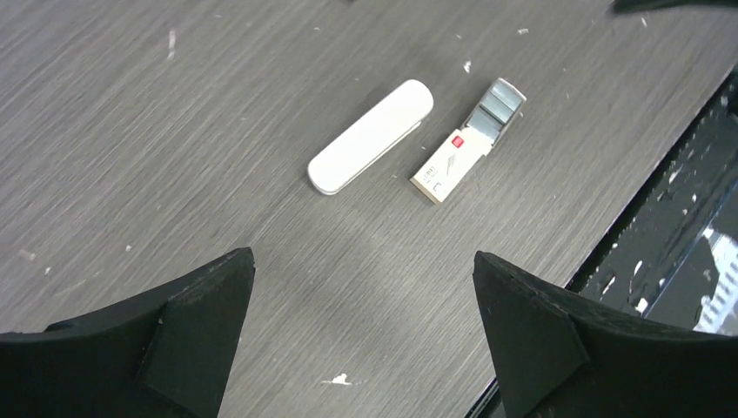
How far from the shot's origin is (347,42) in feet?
1.018

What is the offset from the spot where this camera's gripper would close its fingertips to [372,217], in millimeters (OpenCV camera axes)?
(6, -12, 155)

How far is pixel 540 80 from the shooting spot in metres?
0.333

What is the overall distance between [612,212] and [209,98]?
35.7 centimetres

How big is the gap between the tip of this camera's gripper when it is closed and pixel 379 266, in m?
0.156

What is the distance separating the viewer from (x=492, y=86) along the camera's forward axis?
314 millimetres

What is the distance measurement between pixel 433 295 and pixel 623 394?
0.249 m

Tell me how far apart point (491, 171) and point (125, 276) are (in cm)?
30.0

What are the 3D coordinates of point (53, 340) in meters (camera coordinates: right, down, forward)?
(-0.047, 0.019, 0.056)

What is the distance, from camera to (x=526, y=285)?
0.331 feet

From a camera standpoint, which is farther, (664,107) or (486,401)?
(664,107)

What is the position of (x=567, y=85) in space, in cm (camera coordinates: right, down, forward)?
(17.9, -11.2, 33.6)

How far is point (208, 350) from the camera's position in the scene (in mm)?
106

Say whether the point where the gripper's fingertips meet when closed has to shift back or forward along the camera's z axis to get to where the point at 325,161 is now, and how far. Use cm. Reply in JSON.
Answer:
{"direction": "forward", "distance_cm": 11.3}

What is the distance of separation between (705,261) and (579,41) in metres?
0.232

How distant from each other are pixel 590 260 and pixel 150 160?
37.4 cm

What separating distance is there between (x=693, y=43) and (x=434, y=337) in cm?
37.3

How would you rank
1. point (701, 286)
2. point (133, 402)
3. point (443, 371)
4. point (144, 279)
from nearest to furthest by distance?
point (133, 402), point (144, 279), point (443, 371), point (701, 286)

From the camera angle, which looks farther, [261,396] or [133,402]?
[261,396]

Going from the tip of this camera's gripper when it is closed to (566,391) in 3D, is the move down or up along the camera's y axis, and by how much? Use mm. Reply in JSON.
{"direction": "down", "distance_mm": 20}

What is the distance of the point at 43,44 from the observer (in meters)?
0.277

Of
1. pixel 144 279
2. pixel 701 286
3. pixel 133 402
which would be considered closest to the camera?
pixel 133 402

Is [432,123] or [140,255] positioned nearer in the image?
[140,255]

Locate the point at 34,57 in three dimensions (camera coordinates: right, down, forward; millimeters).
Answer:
(-248, -113, 276)

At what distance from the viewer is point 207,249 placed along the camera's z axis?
0.285m

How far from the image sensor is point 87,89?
0.280 m

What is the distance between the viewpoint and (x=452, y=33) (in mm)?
324
